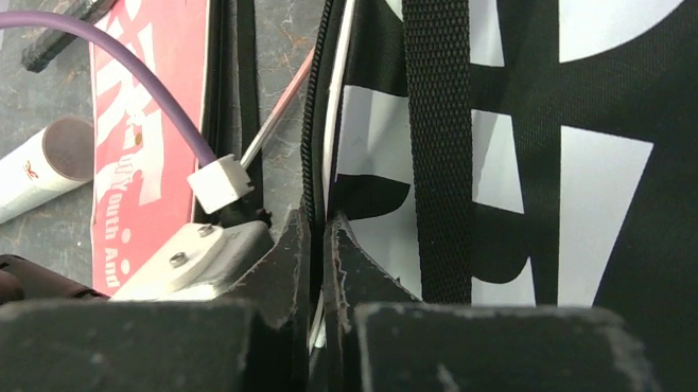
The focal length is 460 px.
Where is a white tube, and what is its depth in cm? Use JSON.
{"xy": [44, 170], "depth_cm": 42.9}
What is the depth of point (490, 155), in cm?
19.7
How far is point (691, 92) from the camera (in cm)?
16.7
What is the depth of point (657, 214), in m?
0.172
